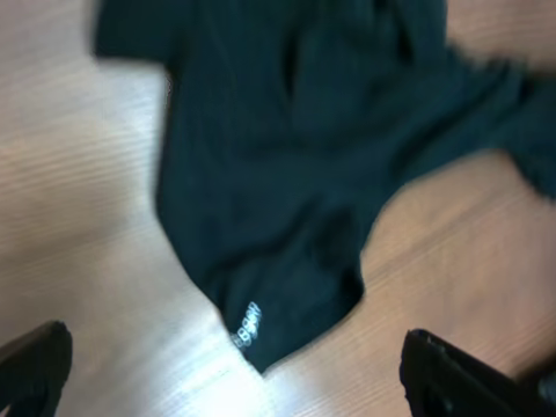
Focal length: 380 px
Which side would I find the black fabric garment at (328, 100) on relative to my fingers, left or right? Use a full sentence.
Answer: Aligning the TCP with the black fabric garment at (328, 100) requires a shift to the right.
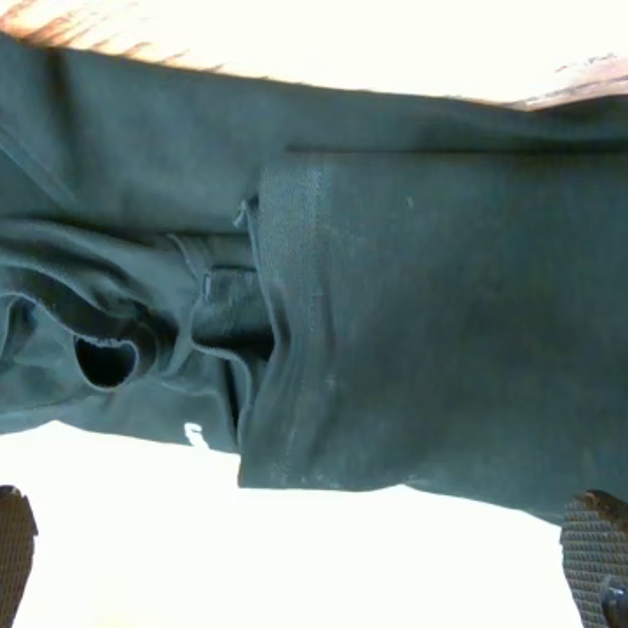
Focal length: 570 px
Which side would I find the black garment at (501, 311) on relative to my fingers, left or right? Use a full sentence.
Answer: Aligning the TCP with the black garment at (501, 311) requires a shift to the right.
